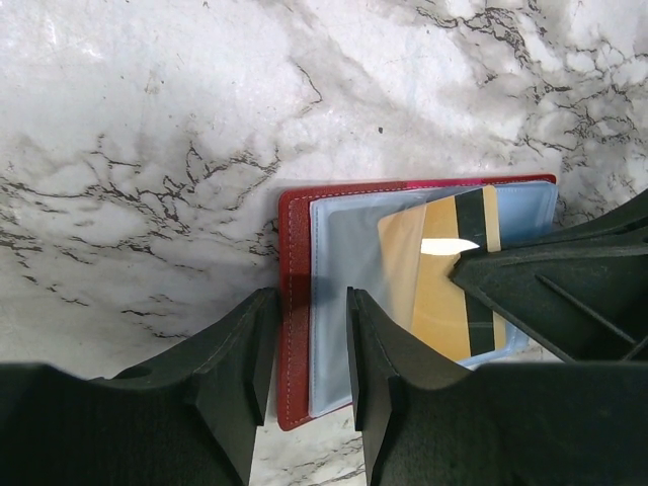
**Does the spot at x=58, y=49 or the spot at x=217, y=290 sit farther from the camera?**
The spot at x=217, y=290.

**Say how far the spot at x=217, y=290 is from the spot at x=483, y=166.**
133 mm.

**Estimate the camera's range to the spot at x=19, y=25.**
97 mm.

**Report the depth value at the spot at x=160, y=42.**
111 mm.

